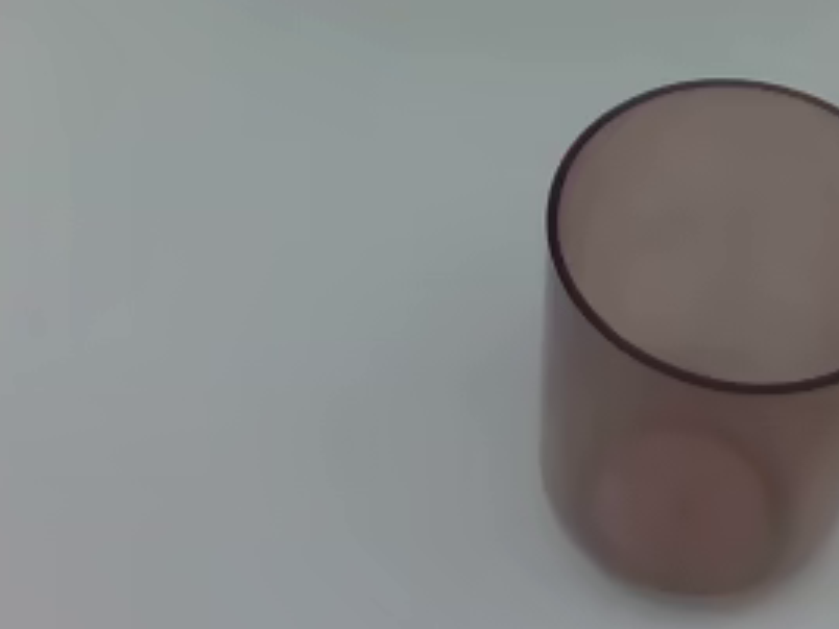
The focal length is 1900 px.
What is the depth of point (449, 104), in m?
0.475
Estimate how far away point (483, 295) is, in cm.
43.8
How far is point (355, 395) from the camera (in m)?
0.422
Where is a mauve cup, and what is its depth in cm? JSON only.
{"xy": [740, 233], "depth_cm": 38.2}
